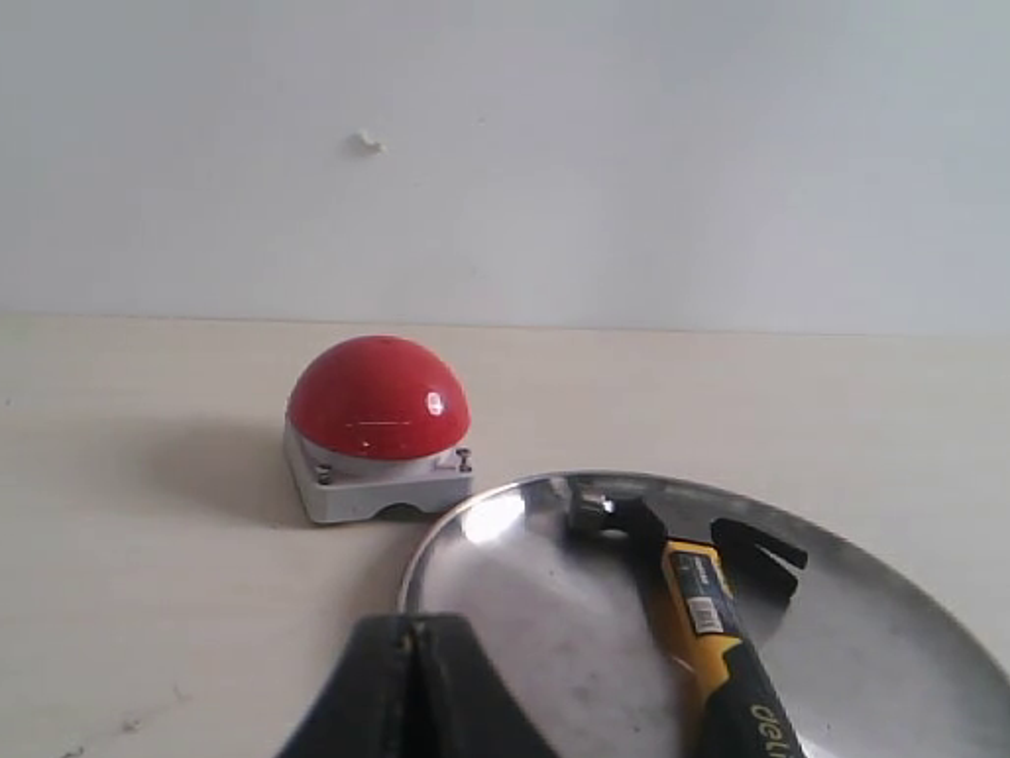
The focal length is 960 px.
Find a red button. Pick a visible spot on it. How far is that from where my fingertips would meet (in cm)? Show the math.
Where the fingertips would meet: pixel (418, 684), depth ≈ 12.0 cm
Red button: pixel (376, 397), depth ≈ 46.1 cm
Ahead = object depth − fingertip depth = 46.1 − 12.0 = 34.1 cm
Right of the fingertips ≈ -1.6 cm
Down from the fingertips ≈ -4.6 cm
Distance = √(ahead² + right² + down²) = √(34.1² + (-1.6)² + (-4.6)²) = 34.4 cm
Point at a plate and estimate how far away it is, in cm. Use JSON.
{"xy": [912, 725], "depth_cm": 39.4}
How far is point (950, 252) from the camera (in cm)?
74.0
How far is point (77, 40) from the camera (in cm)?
52.8
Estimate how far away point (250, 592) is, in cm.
41.8
